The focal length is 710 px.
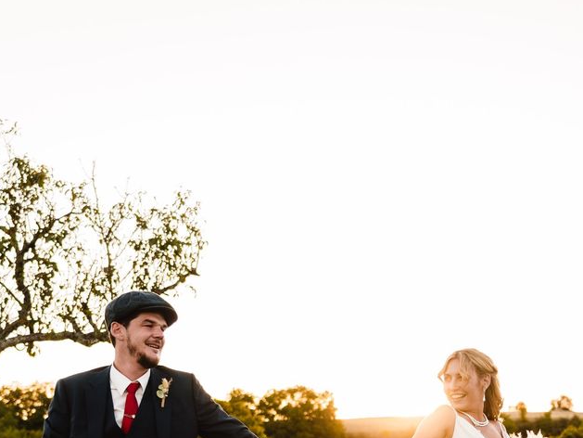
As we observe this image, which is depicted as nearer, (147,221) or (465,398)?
(465,398)

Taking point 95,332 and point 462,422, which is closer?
point 462,422

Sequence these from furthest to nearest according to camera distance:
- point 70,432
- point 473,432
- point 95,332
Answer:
point 95,332
point 473,432
point 70,432

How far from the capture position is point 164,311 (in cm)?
460

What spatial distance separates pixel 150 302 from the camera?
455 centimetres

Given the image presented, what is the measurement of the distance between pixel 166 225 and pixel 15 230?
4020 millimetres

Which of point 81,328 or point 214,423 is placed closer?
point 214,423

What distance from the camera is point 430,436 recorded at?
5252mm

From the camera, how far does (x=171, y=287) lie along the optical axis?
19.4 metres

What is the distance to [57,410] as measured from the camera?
454 centimetres

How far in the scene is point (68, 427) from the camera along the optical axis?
178 inches

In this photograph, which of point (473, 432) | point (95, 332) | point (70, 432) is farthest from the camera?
point (95, 332)

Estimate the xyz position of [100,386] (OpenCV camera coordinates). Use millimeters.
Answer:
(-1222, 1071, 4537)

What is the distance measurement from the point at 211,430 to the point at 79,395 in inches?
35.1

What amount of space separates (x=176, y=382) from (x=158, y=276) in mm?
14907

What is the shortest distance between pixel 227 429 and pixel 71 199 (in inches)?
640

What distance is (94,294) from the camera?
1880cm

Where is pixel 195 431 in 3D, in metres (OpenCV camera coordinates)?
(-0.63, 1.40, 4.66)

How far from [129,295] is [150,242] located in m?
15.3

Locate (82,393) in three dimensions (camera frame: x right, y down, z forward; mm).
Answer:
(-1332, 1116, 4529)

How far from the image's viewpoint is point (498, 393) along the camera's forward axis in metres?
5.86

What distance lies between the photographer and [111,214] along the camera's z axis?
2002 centimetres

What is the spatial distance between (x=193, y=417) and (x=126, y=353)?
0.61m
